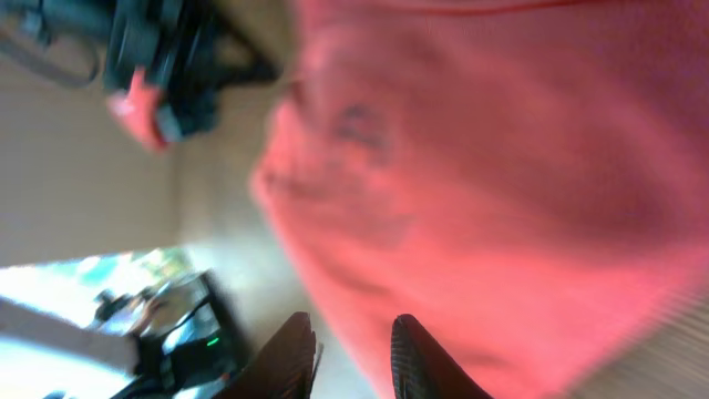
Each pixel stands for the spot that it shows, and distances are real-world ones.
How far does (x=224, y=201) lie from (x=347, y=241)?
1.226 ft

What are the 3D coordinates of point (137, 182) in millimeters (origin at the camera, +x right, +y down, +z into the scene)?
(-508, -38, 851)

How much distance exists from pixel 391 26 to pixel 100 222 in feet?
2.876

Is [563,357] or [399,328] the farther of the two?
[563,357]

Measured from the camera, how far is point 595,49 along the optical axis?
0.125 meters

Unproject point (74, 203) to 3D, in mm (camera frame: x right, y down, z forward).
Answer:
(-608, 11, 783)

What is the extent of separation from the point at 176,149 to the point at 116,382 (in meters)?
0.549

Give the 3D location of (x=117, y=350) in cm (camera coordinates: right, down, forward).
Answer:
(-26.7, 17.4, 40.7)

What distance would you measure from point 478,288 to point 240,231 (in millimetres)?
381

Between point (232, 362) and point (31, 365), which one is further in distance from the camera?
point (232, 362)

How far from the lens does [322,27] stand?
0.833 ft

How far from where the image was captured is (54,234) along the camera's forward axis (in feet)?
2.532

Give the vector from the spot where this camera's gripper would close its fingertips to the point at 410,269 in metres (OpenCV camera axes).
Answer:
(0.029, 0.000, 0.082)

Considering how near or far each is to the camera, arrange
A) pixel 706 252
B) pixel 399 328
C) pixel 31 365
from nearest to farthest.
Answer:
pixel 399 328 < pixel 706 252 < pixel 31 365

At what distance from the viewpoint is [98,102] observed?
0.770 meters

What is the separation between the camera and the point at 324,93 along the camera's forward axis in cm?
24.0

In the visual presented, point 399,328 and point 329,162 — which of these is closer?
point 399,328

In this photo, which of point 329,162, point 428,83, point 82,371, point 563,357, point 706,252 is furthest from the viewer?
point 82,371

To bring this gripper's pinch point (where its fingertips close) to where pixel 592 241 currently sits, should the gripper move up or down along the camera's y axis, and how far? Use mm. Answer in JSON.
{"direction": "up", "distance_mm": 20}

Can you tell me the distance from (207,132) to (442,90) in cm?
47.9

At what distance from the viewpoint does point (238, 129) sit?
45.0 cm

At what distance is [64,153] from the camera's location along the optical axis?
0.756 m

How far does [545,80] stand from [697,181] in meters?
0.059

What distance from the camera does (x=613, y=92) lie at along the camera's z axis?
0.398 feet

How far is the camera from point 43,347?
0.339m

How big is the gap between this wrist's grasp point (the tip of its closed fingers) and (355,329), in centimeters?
11.7

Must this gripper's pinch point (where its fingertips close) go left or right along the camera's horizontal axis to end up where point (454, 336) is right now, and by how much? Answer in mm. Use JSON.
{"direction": "right", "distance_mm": 47}
